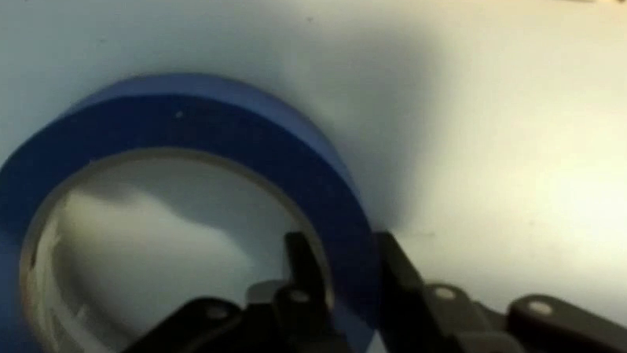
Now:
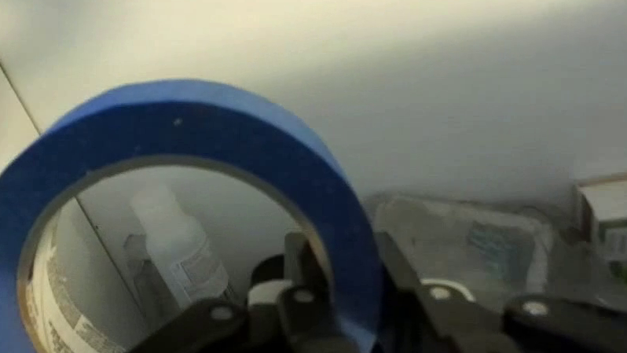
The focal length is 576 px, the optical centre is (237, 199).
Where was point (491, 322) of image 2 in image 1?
on the gripper
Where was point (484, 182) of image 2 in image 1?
out of view
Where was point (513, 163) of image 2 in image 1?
out of view
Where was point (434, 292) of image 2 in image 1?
on the gripper
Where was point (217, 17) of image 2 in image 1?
hidden
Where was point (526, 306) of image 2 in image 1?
on the gripper
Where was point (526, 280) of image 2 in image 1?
out of view
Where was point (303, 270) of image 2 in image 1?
on the gripper
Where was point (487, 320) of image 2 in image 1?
on the gripper
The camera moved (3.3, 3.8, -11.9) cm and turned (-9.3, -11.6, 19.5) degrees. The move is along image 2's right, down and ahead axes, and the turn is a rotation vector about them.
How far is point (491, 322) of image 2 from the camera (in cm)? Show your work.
Match in image 1: it moves with the camera, so can't triangulate
Depth ~ 11.9 cm
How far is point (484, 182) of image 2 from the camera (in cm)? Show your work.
Match in image 1: out of view, so can't triangulate
Depth ~ 30.0 cm
